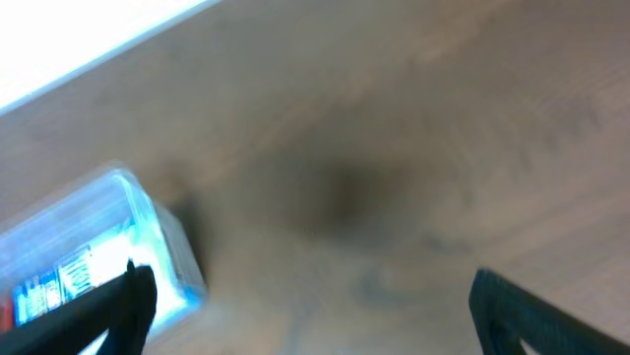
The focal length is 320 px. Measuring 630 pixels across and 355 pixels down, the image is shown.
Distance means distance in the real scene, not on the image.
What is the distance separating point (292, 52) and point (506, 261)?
0.36 meters

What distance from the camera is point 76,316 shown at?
65 mm

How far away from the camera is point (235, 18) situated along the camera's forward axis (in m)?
0.51

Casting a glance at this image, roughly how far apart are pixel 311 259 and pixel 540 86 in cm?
31.3

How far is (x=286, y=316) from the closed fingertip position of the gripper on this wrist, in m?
0.23

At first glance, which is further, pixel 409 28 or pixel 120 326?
pixel 409 28

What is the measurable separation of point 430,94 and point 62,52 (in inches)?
22.32

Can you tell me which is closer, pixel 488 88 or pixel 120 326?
pixel 120 326

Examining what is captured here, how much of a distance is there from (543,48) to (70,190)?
2.033 feet

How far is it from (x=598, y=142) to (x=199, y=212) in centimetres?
42.0

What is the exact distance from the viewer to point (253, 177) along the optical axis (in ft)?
1.22

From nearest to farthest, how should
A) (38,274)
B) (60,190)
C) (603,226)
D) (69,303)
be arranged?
(69,303)
(603,226)
(38,274)
(60,190)

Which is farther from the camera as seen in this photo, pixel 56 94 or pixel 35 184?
pixel 56 94

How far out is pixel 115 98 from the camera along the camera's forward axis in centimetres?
48.6

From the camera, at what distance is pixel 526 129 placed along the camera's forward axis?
0.33 metres

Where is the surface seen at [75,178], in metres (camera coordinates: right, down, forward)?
(-0.322, 0.004, 0.430)

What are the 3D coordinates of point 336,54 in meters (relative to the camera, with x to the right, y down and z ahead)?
(0.033, -0.164, 0.432)

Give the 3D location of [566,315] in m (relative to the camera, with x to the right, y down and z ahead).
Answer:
(0.054, 0.029, 0.067)

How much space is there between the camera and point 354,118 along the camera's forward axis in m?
0.38

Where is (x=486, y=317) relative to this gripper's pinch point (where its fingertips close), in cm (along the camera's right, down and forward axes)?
(4.8, 0.4, -0.8)

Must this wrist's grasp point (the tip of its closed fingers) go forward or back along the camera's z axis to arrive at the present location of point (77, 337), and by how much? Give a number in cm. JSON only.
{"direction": "back", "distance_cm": 3.0}

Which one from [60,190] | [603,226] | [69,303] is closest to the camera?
[69,303]

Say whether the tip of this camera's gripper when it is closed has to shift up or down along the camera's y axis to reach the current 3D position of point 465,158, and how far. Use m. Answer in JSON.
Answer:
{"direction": "up", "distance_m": 0.053}

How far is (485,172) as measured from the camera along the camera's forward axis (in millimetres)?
319

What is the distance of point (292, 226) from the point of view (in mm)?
336

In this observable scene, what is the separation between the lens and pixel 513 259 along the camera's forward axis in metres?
0.28

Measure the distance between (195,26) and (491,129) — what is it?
47.0cm
